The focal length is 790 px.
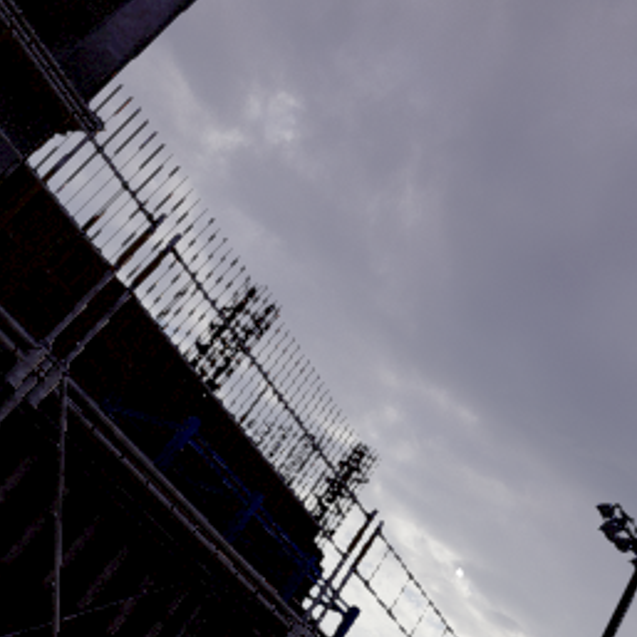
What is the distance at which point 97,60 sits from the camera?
42.4 ft

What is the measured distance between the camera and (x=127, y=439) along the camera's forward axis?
6.03m

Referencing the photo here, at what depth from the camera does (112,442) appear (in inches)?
252

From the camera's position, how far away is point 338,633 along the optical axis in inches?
548

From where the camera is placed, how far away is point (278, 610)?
313 inches
